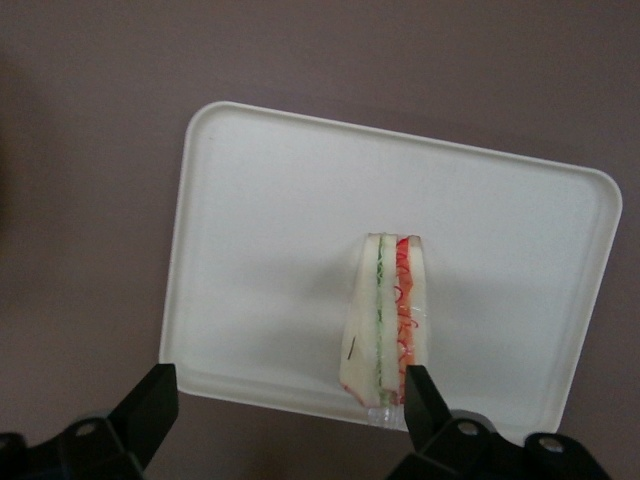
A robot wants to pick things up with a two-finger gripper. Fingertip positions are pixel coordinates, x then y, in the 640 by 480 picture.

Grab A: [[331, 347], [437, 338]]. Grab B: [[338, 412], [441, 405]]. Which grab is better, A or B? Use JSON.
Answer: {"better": "A", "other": "off_balance"}

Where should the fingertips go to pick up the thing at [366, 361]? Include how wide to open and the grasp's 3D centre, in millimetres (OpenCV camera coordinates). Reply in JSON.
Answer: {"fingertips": [[343, 311], [435, 331]], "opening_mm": 77, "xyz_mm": [55, 63, 320]}

